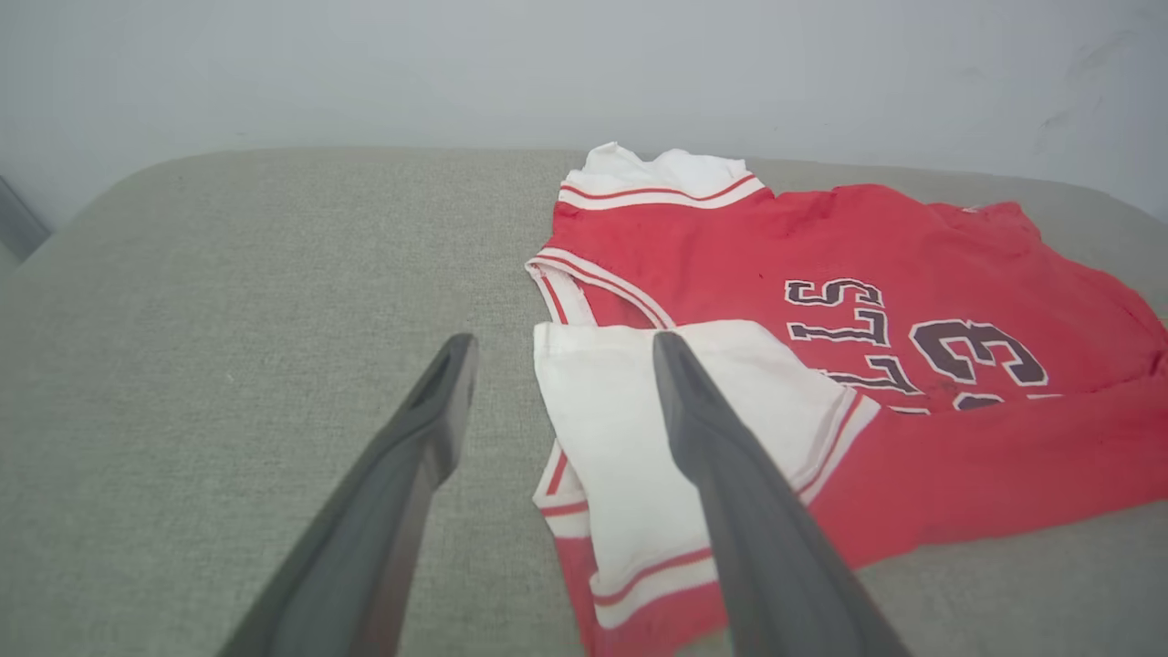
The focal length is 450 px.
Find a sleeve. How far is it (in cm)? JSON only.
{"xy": [1007, 468], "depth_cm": 21.3}
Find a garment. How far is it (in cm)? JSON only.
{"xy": [918, 297], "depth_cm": 28.7}
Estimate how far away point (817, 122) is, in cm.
59.0
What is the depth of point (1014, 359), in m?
0.261
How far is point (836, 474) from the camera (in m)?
0.196
